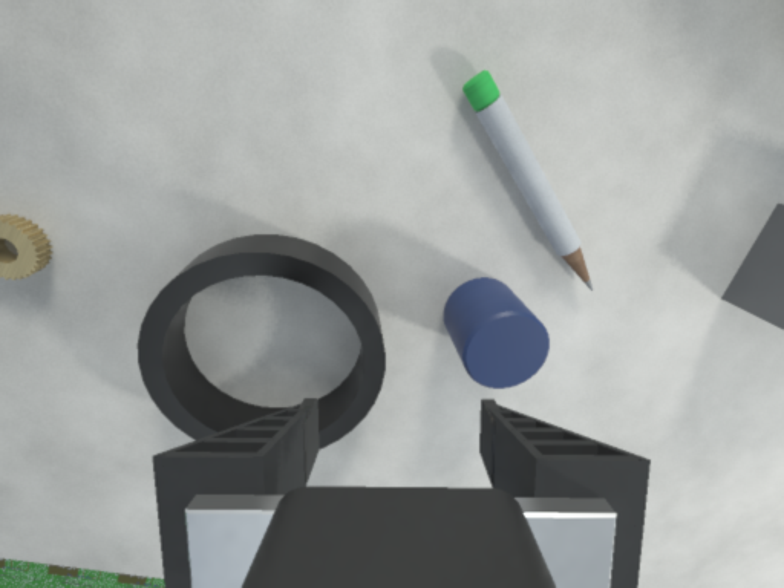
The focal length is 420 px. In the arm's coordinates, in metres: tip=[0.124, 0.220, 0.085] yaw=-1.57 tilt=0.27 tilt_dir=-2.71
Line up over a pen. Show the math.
Pen: pixel (525, 170)
Spot straight below the gripper: (386, 351)
Offset right in the image ≈ 0.053 m
Offset up in the image ≈ 0.081 m
Image right, in the arm's axes = (cos(yaw), sin(yaw)) = (cos(-1.57), sin(-1.57)) = (0.001, -1.000)
Image up, in the arm's axes = (-sin(yaw), cos(yaw)) = (1.000, 0.001)
Move = offset right × image right + offset up × image up = 0.053 × (0.001, -1.000) + 0.081 × (1.000, 0.001) = (0.081, -0.053) m
Target = tip + move = (0.124, 0.220) + (0.081, -0.053) = (0.205, 0.167) m
Length of the move = √(0.081² + (-0.053)²) = 0.097 m
Already lined up (within 0.02 m)? 0.097 ≥ 0.02, so no
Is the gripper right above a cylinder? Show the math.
Cylinder: pixel (495, 334)
Spot straight below the gripper: (386, 351)
Offset right in the image ≈ 0.037 m
Offset up in the image ≈ 0.027 m
Image right, in the arm's axes = (cos(yaw), sin(yaw)) = (cos(-1.57), sin(-1.57)) = (0.001, -1.000)
Image up, in the arm's axes = (-sin(yaw), cos(yaw)) = (1.000, 0.001)
Move = offset right × image right + offset up × image up = 0.037 × (0.001, -1.000) + 0.027 × (1.000, 0.001) = (0.027, -0.037) m
Target = tip + move = (0.124, 0.220) + (0.027, -0.037) = (0.151, 0.183) m
Length of the move = √(0.027² + (-0.037)²) = 0.046 m
Lined up (within 0.02 m)? 0.046 ≥ 0.02, so no
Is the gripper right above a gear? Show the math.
Gear: pixel (26, 244)
Spot straight below the gripper: (386, 351)
Offset right in the image ≈ -0.130 m
Offset up in the image ≈ 0.059 m
Image right, in the arm's axes = (cos(yaw), sin(yaw)) = (cos(-1.57), sin(-1.57)) = (0.001, -1.000)
Image up, in the arm's axes = (-sin(yaw), cos(yaw)) = (1.000, 0.001)
Move = offset right × image right + offset up × image up = -0.130 × (0.001, -1.000) + 0.059 × (1.000, 0.001) = (0.059, 0.130) m
Target = tip + move = (0.124, 0.220) + (0.059, 0.130) = (0.183, 0.350) m
Length of the move = √(0.059² + 0.130²) = 0.143 m
Lined up (within 0.02 m)? 0.143 ≥ 0.02, so no
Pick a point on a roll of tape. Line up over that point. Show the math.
Roll of tape: pixel (271, 258)
Spot straight below the gripper: (386, 351)
Offset right in the image ≈ -0.042 m
Offset up in the image ≈ 0.055 m
Image right, in the arm's axes = (cos(yaw), sin(yaw)) = (cos(-1.57), sin(-1.57)) = (0.001, -1.000)
Image up, in the arm's axes = (-sin(yaw), cos(yaw)) = (1.000, 0.001)
Move = offset right × image right + offset up × image up = -0.042 × (0.001, -1.000) + 0.055 × (1.000, 0.001) = (0.055, 0.042) m
Target = tip + move = (0.124, 0.220) + (0.055, 0.042) = (0.179, 0.262) m
Length of the move = √(0.055² + 0.042²) = 0.069 m
Already lined up (within 0.02 m)? 0.069 ≥ 0.02, so no
